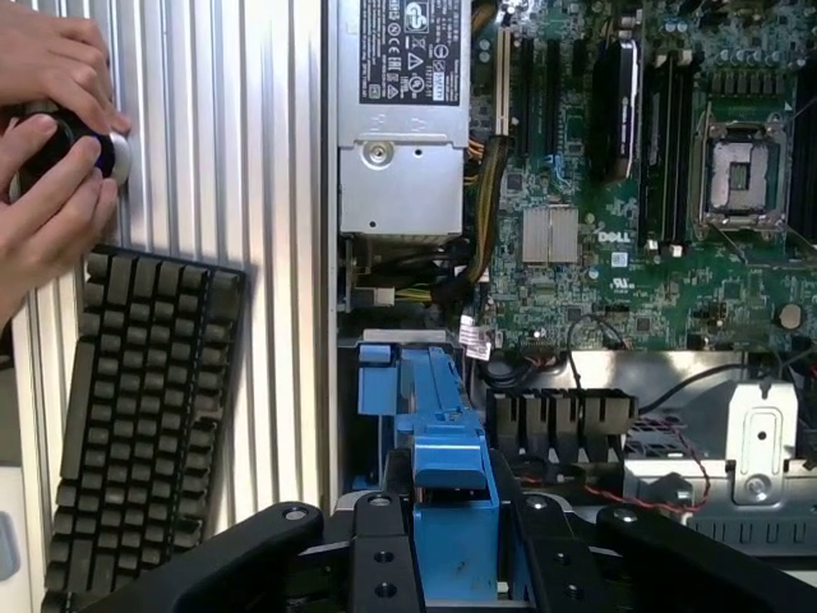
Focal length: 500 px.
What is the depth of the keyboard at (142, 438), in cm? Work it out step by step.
Actual size: about 12.2 cm
Endpoints: (66, 428), (218, 448)
Apparent size = sqrt((218 - 66)^2 + (448 - 428)^2) = 153 px
Distance = focal length * actual size / apparent size = 500 * 12.2 / 153 = 39.9 cm
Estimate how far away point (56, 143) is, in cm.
36.8
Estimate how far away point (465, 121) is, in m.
0.253
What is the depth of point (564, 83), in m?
0.397
